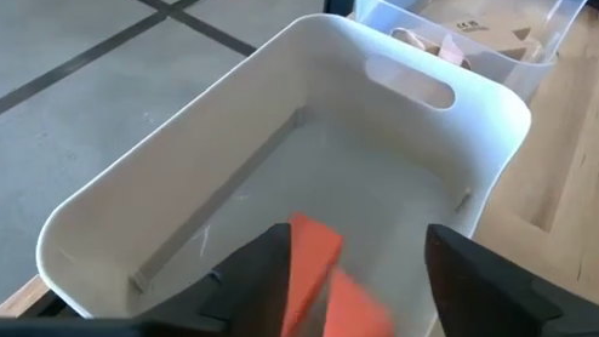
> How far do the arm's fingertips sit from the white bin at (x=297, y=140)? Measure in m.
0.167 m
